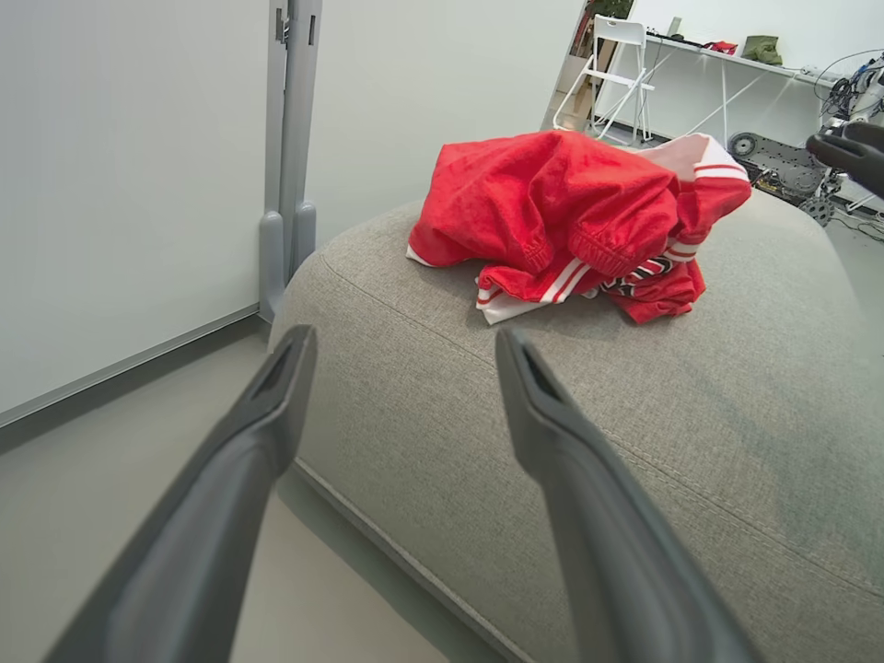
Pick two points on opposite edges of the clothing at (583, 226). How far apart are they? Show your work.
Physical size ~ 21.4 cm
Opposite edges: (413, 226), (713, 226)
Size in pixels = 713 - 413 = 300 px
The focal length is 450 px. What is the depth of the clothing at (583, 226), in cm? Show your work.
Distance = focal length * physical size / size in pixels = 450 * 21.4 / 300 = 32.1 cm
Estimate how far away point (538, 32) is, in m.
1.044
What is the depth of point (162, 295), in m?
0.584
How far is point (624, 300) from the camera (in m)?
0.357
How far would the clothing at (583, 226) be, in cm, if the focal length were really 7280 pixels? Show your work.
Distance = focal length * physical size / size in pixels = 7280 * 21.4 / 300 = 519.3 cm
